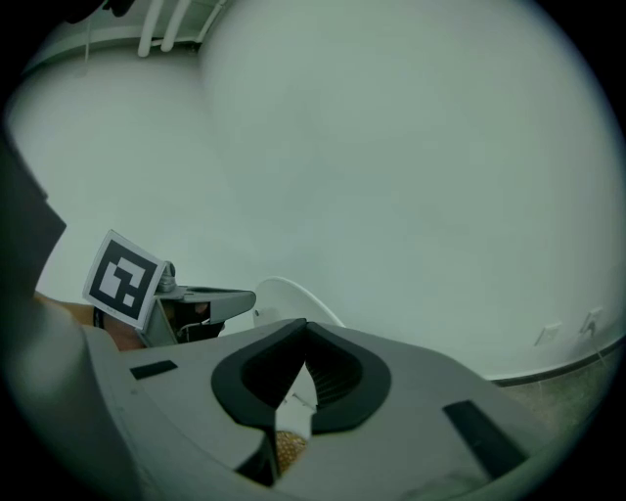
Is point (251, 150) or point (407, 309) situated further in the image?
point (251, 150)

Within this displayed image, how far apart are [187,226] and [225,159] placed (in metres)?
0.41

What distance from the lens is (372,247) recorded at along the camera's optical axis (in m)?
0.40

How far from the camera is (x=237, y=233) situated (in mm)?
711

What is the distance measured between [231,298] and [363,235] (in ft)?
1.16

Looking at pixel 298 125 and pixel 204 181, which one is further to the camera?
pixel 204 181

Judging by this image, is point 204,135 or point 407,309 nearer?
point 407,309

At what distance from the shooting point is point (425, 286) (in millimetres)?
336

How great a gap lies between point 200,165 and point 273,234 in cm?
52.6

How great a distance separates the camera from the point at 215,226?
63.0 cm

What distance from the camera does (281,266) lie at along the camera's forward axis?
2.277 feet

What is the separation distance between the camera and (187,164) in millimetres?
522

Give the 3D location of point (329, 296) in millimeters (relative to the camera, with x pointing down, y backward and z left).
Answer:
(182, -581, -68)

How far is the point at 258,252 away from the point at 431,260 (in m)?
0.74

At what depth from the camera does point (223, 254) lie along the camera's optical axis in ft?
2.13

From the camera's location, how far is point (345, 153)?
1.097ft

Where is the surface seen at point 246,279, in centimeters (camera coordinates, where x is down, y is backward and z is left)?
(14.7, -72.6, 34.0)
